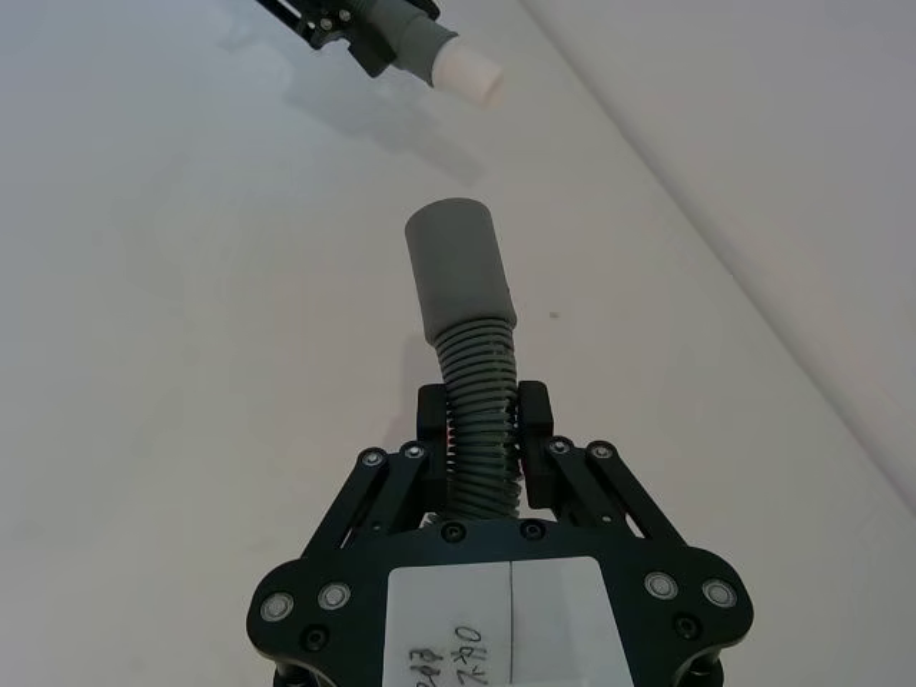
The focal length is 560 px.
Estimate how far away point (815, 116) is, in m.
0.335
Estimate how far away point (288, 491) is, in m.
0.247
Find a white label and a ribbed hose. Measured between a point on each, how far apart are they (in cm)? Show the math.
White label: pixel (533, 623), depth: about 9.8 cm
Ribbed hose: pixel (475, 349), depth: about 16.7 cm
Offset in the image plane: about 4.8 cm
Depth offset = 16.7 - 9.8 = 6.9 cm
Distance = sqrt(offset in the image plane^2 + depth offset^2) = sqrt(4.8^2 + 6.9^2) = 8.4 cm
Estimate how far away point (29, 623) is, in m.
0.206
